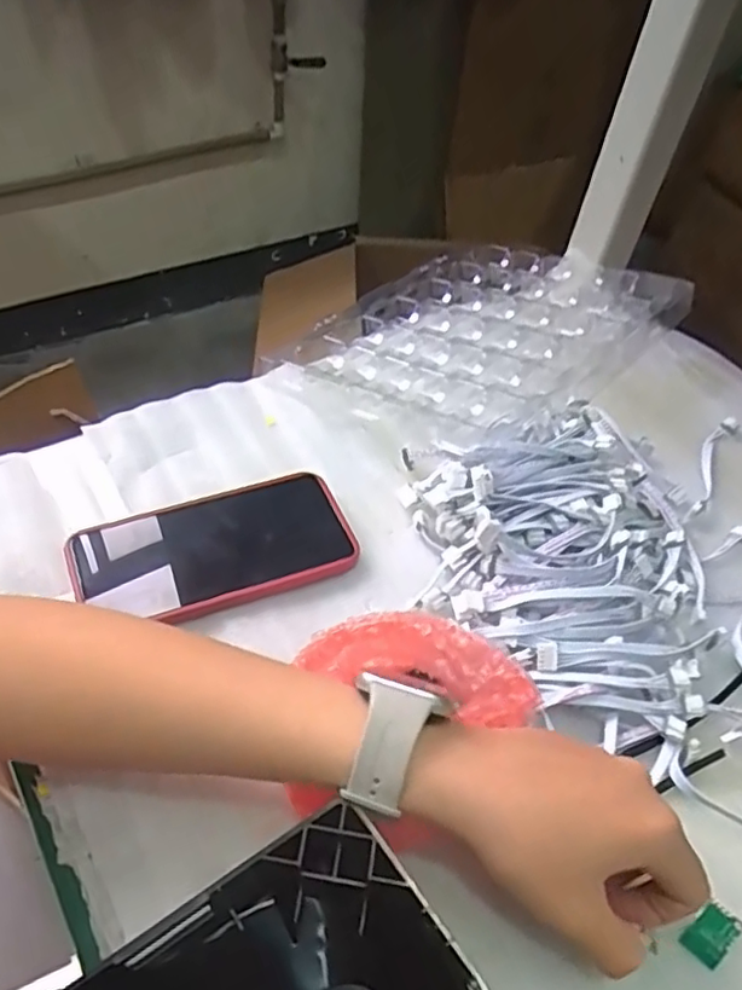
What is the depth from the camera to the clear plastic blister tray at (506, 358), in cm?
55.1
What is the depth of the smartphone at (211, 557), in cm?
43.1
